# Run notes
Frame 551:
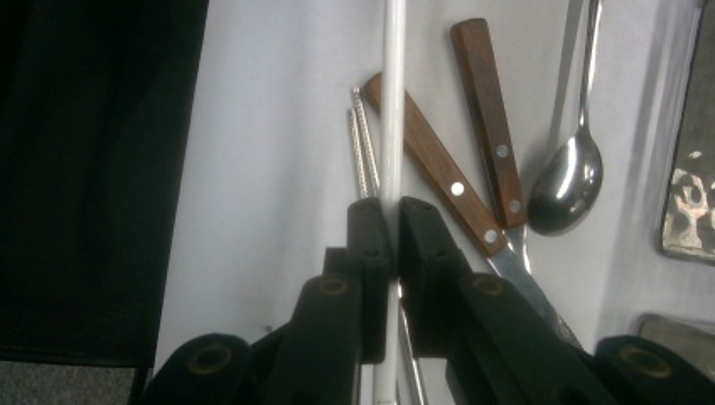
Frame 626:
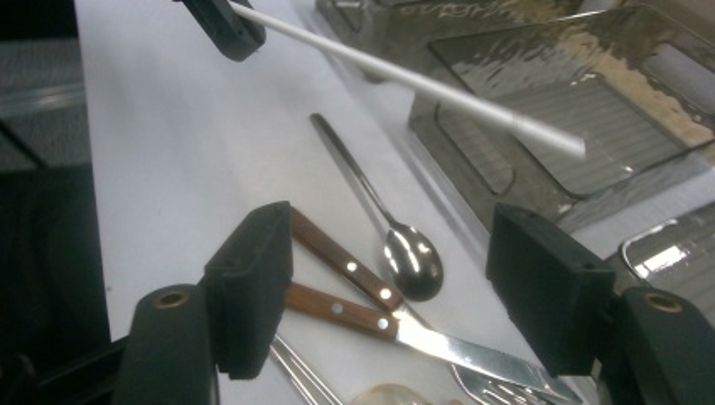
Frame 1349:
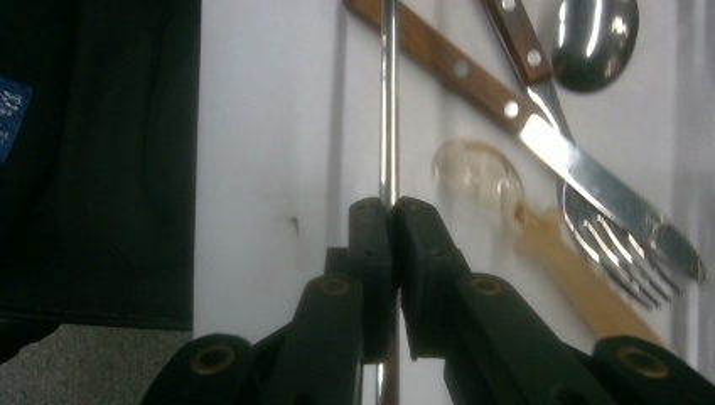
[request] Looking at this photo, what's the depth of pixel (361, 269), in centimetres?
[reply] 7.3cm
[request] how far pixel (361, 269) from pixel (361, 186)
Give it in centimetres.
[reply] 9.7cm
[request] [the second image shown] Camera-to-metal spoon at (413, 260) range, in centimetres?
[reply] 23.6cm
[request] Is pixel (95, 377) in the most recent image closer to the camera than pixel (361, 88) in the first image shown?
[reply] no
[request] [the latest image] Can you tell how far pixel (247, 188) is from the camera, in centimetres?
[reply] 16.7cm
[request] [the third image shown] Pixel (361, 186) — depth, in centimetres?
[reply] 16.7cm
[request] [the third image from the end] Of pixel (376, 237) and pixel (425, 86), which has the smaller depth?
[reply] pixel (376, 237)
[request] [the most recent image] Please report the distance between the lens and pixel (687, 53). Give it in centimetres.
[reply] 16.8cm
